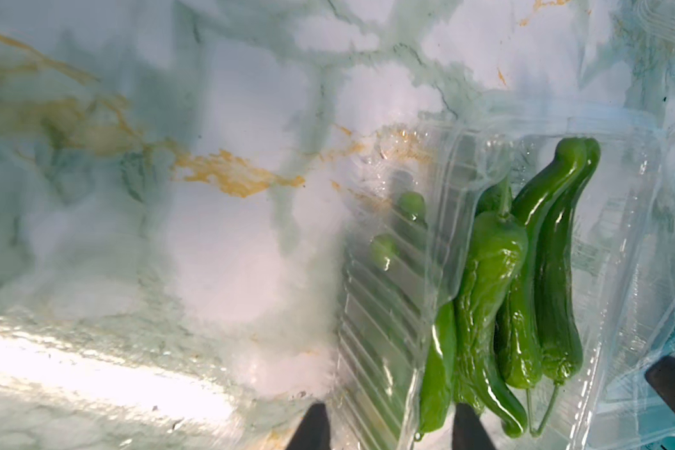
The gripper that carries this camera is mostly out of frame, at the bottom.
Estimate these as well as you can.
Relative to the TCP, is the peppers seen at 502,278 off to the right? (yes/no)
yes
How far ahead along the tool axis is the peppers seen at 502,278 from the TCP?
2.6 inches
